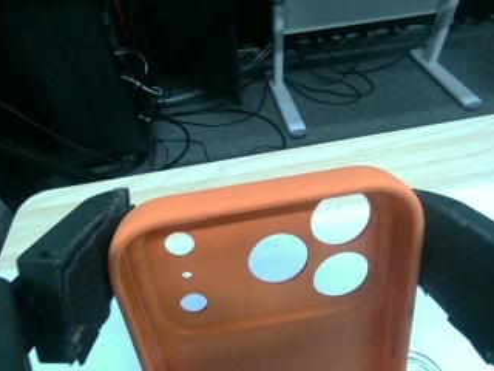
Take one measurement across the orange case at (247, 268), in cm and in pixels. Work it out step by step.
Actual span: about 6.9 cm
Edges: (110, 268), (417, 268)
Span in the image = 417 - 110 = 307 px
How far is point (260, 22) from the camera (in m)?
1.75
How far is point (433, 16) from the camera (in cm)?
172.8
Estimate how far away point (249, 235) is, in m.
0.08
